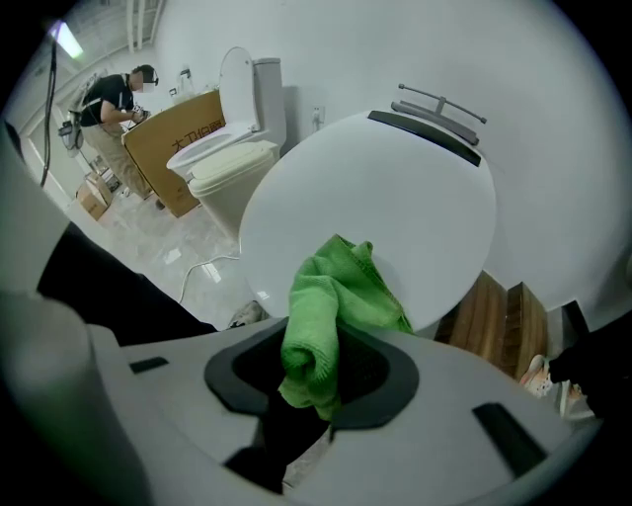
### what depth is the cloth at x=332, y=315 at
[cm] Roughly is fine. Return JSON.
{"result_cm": 10}

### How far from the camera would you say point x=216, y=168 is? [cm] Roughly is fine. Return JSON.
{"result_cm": 35}

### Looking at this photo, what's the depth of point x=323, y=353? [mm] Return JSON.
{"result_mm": 74}

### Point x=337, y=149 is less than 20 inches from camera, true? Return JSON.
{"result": true}

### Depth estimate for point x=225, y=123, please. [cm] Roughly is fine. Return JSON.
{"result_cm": 66}

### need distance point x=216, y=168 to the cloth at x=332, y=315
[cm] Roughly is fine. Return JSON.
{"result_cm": 47}

